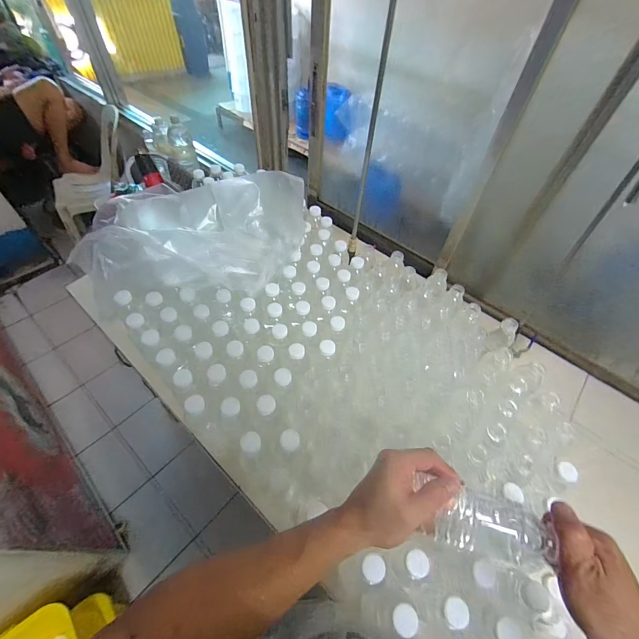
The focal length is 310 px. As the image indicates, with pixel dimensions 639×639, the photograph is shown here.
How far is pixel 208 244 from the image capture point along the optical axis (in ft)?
2.208

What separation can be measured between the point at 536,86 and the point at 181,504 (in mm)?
1736

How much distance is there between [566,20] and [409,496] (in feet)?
2.533

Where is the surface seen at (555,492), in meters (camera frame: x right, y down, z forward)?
(0.376, 0.274, 0.477)

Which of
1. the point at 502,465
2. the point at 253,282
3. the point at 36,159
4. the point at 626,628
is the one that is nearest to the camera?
the point at 626,628

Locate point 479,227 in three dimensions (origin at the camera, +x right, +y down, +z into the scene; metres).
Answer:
(0.424, -0.243, 0.814)

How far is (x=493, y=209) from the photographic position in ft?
2.530

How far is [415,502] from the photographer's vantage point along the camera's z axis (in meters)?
0.301

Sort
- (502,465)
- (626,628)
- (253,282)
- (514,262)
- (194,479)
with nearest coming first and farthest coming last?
1. (626,628)
2. (502,465)
3. (253,282)
4. (514,262)
5. (194,479)

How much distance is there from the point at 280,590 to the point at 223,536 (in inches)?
44.15

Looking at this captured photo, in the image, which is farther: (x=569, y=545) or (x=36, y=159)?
(x=36, y=159)

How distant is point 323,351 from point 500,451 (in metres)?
0.353

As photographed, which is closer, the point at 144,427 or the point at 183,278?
the point at 183,278

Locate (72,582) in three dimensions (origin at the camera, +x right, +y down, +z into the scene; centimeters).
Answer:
(-71.0, 76.2, 91.0)

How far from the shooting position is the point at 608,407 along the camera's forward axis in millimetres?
736

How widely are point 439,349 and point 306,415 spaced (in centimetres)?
30.9

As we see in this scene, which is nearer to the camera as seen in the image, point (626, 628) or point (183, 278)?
point (626, 628)

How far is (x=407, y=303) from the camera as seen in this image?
0.719 meters

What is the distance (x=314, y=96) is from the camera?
3.158ft

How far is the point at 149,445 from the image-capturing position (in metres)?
1.420

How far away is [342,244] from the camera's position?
809mm

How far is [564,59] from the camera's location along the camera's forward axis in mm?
557

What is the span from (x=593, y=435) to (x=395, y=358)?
22.48 inches
